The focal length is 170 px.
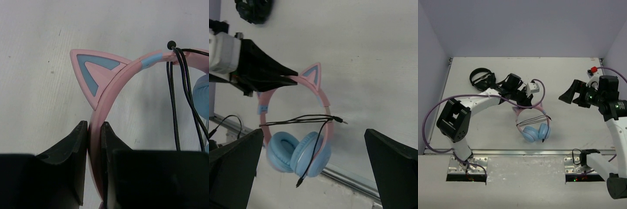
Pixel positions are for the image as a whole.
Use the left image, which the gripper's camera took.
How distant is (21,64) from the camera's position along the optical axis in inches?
9.68

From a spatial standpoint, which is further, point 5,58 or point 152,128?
point 152,128

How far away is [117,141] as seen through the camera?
97mm

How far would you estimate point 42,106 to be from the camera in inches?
9.80

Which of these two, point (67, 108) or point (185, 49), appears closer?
point (185, 49)

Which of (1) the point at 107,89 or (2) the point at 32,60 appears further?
(2) the point at 32,60

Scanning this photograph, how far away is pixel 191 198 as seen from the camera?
0.096ft

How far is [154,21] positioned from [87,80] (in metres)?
0.224

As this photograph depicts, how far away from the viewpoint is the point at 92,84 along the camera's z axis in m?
0.135

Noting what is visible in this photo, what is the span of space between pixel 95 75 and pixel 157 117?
0.182 meters

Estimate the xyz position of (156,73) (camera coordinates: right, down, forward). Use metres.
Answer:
(0.089, -0.053, 0.290)

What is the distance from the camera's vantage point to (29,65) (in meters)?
0.248

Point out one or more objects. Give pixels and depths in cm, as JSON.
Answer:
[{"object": "pink headband", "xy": [110, 82], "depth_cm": 13.5}, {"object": "cat ear", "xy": [91, 72], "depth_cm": 13.8}]

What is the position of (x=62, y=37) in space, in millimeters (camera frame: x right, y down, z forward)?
(-65, -103, 260)

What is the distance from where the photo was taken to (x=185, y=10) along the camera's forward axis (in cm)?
30.8

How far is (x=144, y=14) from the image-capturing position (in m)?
0.291

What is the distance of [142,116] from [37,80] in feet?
0.567

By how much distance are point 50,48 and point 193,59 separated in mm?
194
